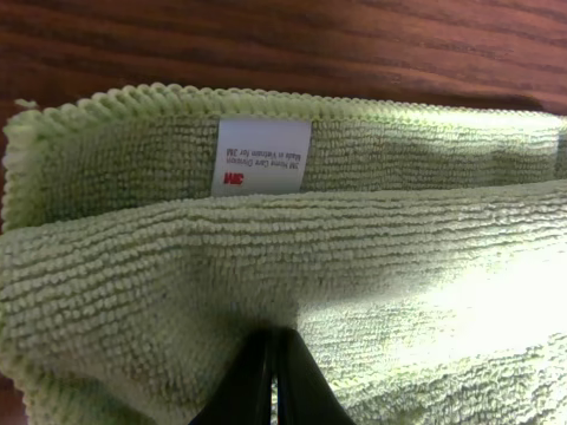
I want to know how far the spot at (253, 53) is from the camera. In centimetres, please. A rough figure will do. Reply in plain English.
Relative to the camera, the spot at (253, 53) sits at a depth of 8 cm.
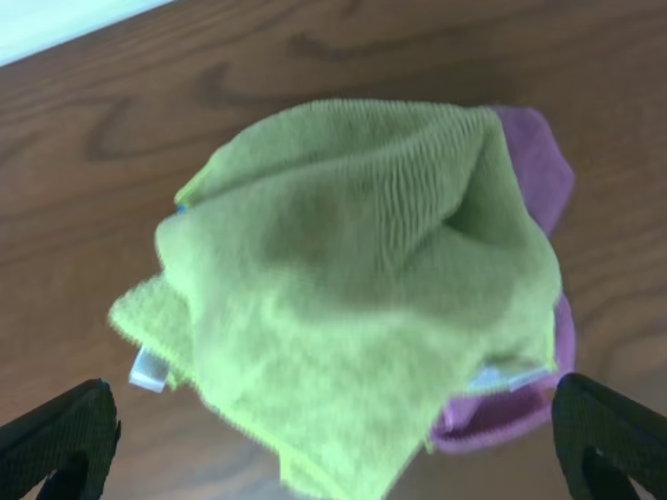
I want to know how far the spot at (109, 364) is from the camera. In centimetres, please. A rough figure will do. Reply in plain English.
Relative to the camera, the spot at (109, 364) sits at a depth of 30 cm.
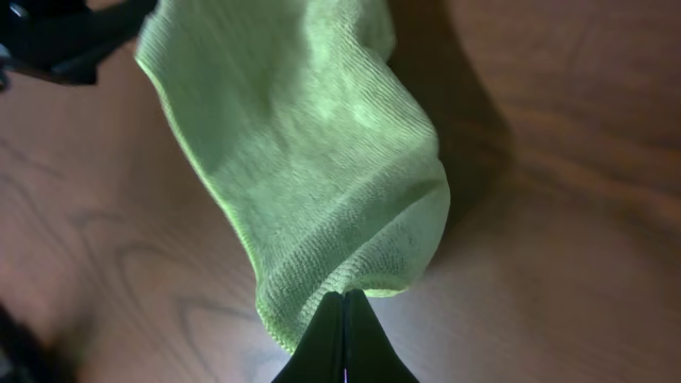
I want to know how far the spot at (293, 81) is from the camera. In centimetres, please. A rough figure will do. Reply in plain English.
Relative to the camera, the spot at (293, 81) sits at a depth of 27 cm.
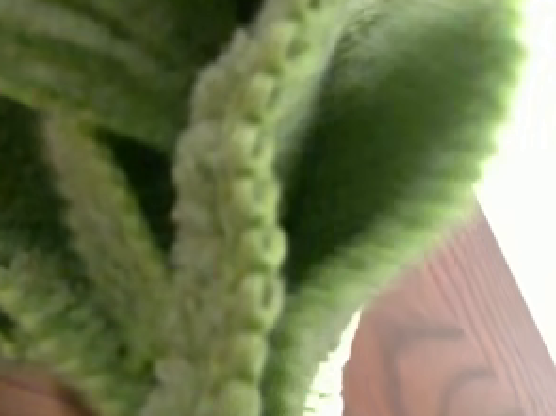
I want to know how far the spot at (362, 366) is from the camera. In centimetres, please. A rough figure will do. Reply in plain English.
Relative to the camera, the spot at (362, 366) sits at a depth of 26 cm.
